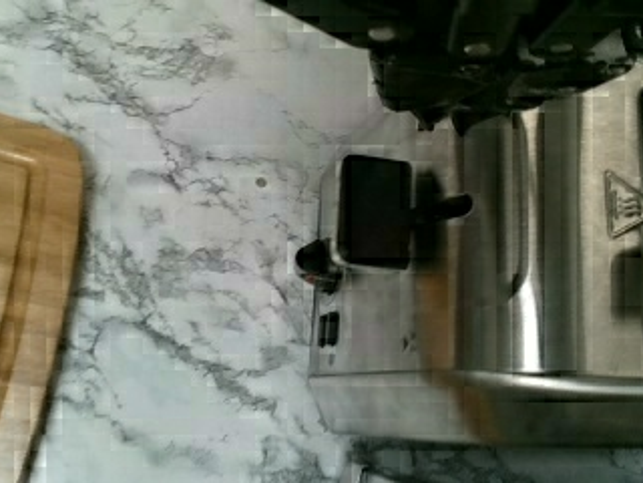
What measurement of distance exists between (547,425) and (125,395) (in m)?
0.214

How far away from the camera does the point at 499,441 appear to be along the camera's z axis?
0.630 feet

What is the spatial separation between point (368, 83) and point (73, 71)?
0.577 feet

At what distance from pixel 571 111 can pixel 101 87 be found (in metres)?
0.257

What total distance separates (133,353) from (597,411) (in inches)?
8.92

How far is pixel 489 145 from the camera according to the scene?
7.88 inches

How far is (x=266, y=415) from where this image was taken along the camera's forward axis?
335mm

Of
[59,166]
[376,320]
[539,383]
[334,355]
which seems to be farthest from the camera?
[59,166]

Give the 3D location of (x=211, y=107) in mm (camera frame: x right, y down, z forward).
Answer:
(-64, -78, 364)

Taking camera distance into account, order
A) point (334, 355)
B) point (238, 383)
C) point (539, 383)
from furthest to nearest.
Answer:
point (238, 383)
point (334, 355)
point (539, 383)

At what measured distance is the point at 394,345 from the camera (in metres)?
0.225

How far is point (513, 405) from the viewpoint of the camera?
0.187 m

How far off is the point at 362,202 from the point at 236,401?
0.168 metres

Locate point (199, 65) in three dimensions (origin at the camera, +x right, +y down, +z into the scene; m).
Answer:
(-0.072, -0.104, 0.368)

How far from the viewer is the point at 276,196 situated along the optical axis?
1.194 ft

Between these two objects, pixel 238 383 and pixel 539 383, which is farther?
pixel 238 383

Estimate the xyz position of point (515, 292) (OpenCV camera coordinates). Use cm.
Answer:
(6.0, 1.6, 18.9)

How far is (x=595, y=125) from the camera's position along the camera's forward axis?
197mm

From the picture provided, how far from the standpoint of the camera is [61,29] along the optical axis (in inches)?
13.77

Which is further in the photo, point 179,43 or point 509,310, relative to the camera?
point 179,43

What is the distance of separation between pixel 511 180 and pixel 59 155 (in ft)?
0.747

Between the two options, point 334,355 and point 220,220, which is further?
point 220,220

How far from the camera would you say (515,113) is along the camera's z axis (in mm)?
198
